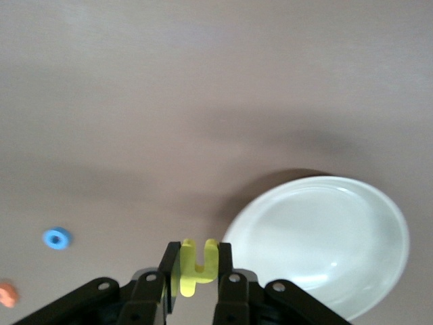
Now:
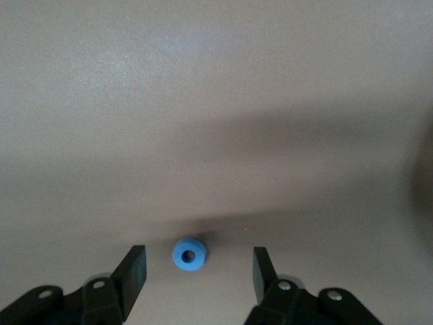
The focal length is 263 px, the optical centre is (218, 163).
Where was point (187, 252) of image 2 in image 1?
[57, 236]
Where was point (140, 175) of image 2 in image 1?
[32, 179]
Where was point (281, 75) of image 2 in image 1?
[139, 146]
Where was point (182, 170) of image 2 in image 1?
[63, 184]
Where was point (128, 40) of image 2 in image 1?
[41, 92]
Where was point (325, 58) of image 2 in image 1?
[168, 145]
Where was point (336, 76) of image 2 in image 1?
[174, 158]
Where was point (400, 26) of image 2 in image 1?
[216, 142]
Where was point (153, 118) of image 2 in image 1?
[49, 146]
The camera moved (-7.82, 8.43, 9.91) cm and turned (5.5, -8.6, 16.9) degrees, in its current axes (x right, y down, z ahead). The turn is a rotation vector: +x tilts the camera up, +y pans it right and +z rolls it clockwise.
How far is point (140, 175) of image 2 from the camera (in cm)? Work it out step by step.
Same point in image 1: (32, 179)
Lens distortion: small
With the camera's turn undone = (32, 179) rotated by (-5.5, 8.6, -16.9) degrees = (98, 246)
Shift in y = 246 - 175 = 71 px
Pixels from centre = 246 - 163 = 83 px
Depth = (focal length × move down - pixels from centre × move ahead) / shift = (263 × 8.43 - 83 × 9.91) / 71 = (2217.09 - 822.53) / 71 = 1394.56 / 71 = 19.6 cm
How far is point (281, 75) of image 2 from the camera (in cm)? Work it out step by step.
Same point in image 1: (139, 146)
Lens distortion: small
With the camera's turn undone = (139, 146) rotated by (-5.5, 8.6, -16.9) degrees = (182, 188)
Shift in y = 188 - 75 = 113 px
Pixels from centre = 188 - 163 = 25 px
Depth = (focal length × move down - pixels from centre × move ahead) / shift = (263 × 8.43 - 25 × 9.91) / 113 = (2217.09 - 247.75) / 113 = 1969.34 / 113 = 17.4 cm
